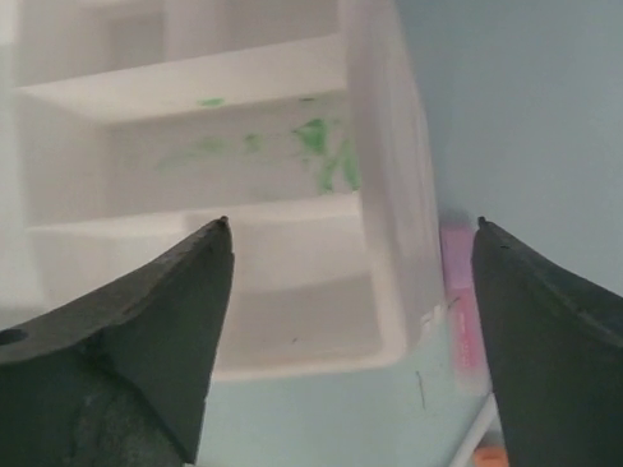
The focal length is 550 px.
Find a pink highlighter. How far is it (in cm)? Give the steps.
Pixel: (455, 235)
Opposite edges: (456, 226), (473, 393)
Apparent span = sqrt((473 - 456)**2 + (393 - 226)**2) = 168 px
Real span ~ 11.6 cm
Distance = focal length * real span / apparent span = 550 * 11.6 / 168 = 38.0 cm
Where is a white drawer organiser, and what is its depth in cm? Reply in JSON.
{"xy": [120, 75], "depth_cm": 19.5}
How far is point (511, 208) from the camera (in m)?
0.405
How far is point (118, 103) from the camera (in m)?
0.217
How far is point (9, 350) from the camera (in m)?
0.066
